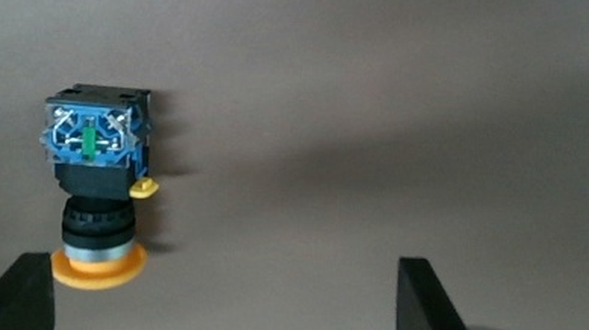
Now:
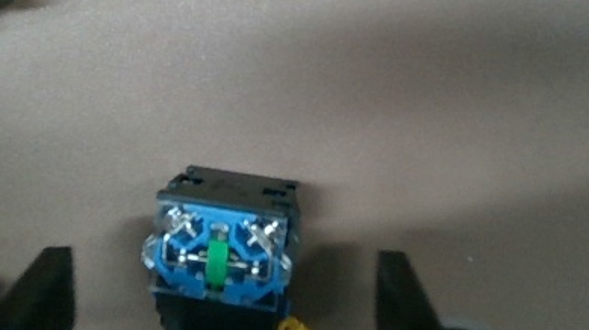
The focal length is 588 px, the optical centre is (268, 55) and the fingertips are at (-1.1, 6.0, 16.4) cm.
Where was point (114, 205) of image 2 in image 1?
[27, 115]
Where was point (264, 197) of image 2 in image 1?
[119, 98]
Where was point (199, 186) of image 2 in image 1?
[77, 95]
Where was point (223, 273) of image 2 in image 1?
[94, 148]
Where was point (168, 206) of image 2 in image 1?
[54, 107]
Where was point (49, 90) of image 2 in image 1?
out of view
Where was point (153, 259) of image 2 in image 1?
[48, 142]
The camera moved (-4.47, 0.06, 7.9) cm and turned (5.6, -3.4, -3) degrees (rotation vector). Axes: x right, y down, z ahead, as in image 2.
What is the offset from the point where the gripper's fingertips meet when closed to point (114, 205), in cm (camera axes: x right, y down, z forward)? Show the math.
In image 1: (27, 115)
Lens distortion: small
With the camera's turn undone = (27, 115) rotated by (-5.6, 3.4, 3) degrees = (60, 160)
Parallax in x = 60 − 114 = -54 px
Pixels from centre = 60 − 268 = -208 px
Depth = (focal length × move right − pixels from centre × move ahead) / parallax = (588 × (-4.47) − (-208) × 7.9) / (-54) = (-2628.36 − (-1643.2)) / (-54) = -985.16 / (-54) = 18.2 cm
Right of the camera = (x − centre x) × depth / focal length = (114 − 268) × 18.2 / 588 = -4.8 cm
Down from the camera = (y − centre y) × depth / focal length = (205 − 55) × 18.2 / 588 = 4.6 cm
Offset = (right, down, depth) − fingertips = (-4.8, 4.6, 18.2) − (-1.1, 6.0, 16.4) = (-3.7, -1.4, 1.8) cm
If I closed now, would that point be between the fingertips? no
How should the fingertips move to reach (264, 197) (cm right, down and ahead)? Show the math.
In image 1: (119, 98)
Lens distortion: small
With the camera's turn undone = (119, 98) rotated by (-5.6, 3.4, 3) degrees = (151, 148)
Parallax in x = 151 − 264 = -113 px
Pixels from centre = 151 − 268 = -117 px
Depth = (focal length × move right − pixels from centre × move ahead) / parallax = (588 × (-4.47) − (-117) × 7.9) / (-113) = (-2628.36 − (-924.3)) / (-113) = -1704.06 / (-113) = 15.1 cm
Right of the camera = (x − centre x) × depth / focal length = (264 − 268) × 15.1 / 588 = -0.1 cm
Down from the camera = (y − centre y) × depth / focal length = (197 − 55) × 15.1 / 588 = 3.6 cm
Offset = (right, down, depth) − fingertips = (-0.1, 3.6, 15.1) − (-1.1, 6.0, 16.4) = (1.0, -2.4, -1.3) cm
If I closed now, would that point be between the fingertips? no
